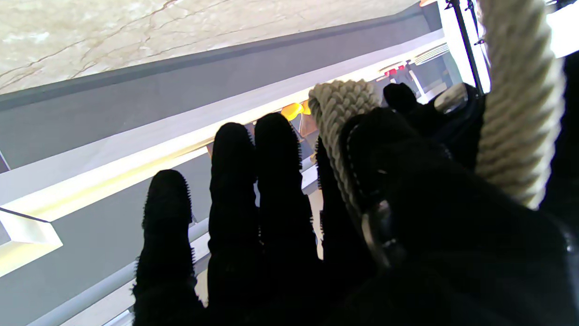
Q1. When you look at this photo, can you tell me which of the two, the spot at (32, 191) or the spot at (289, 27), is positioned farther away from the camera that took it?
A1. spot at (289, 27)

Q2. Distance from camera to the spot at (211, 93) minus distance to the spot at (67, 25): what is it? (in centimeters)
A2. 20.1

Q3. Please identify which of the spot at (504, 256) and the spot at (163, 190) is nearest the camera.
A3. spot at (504, 256)

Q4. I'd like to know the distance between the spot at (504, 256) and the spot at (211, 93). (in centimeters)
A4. 42.3

